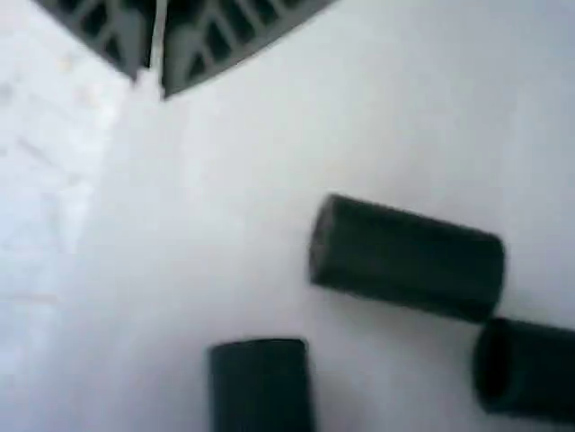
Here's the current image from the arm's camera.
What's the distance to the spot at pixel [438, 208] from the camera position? 18.4 cm
